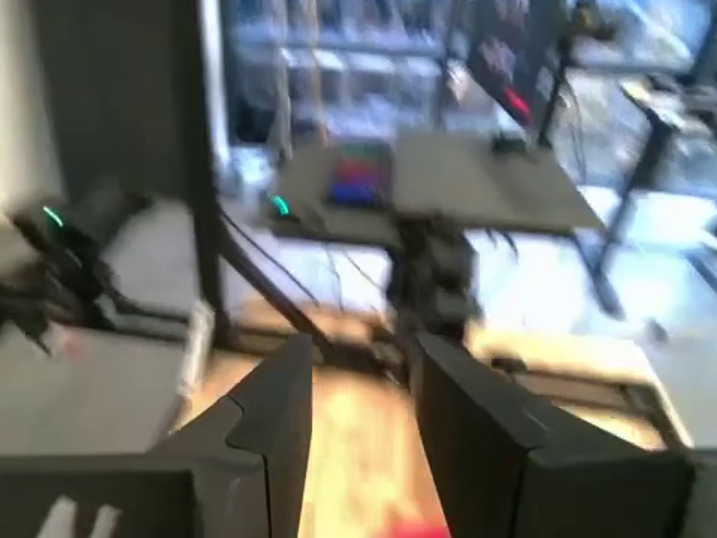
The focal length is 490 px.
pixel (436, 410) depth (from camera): 8.8 cm
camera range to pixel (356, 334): 93.3 cm
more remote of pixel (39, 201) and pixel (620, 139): Pixel (620, 139)
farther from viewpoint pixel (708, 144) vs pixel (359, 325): Pixel (708, 144)
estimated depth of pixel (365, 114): 369.7 cm
